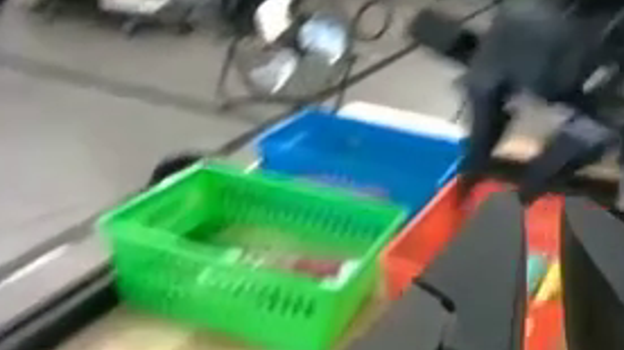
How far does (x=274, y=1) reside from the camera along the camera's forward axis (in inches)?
130.42

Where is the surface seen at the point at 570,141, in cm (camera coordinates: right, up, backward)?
(14.5, 1.8, -39.5)

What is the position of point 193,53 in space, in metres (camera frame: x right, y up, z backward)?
(-0.582, 0.629, -3.913)

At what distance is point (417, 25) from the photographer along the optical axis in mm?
446

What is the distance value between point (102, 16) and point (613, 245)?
4.377m

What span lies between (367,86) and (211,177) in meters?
3.026

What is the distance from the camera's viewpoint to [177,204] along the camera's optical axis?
0.509 m

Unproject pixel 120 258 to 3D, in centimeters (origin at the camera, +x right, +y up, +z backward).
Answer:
(-10.2, -4.5, -44.9)

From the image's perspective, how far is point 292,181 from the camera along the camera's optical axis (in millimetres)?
518

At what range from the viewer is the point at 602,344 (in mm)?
77

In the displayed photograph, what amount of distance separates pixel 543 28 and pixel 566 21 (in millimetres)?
15

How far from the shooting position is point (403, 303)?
0.073 metres

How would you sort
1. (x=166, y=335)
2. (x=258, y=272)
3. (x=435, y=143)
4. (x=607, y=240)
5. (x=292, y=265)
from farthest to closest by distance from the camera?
1. (x=435, y=143)
2. (x=292, y=265)
3. (x=166, y=335)
4. (x=258, y=272)
5. (x=607, y=240)

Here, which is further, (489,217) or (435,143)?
(435,143)

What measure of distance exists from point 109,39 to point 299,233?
3.689 m

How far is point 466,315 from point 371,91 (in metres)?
3.413

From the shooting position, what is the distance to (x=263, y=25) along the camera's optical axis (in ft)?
10.932

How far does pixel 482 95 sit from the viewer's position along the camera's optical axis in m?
0.421

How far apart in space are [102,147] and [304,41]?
0.947 m

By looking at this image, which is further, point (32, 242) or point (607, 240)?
point (32, 242)

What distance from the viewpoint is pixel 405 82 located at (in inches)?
141.88

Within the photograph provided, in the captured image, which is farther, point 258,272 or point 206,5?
point 206,5

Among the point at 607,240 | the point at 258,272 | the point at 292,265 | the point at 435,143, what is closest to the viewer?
the point at 607,240
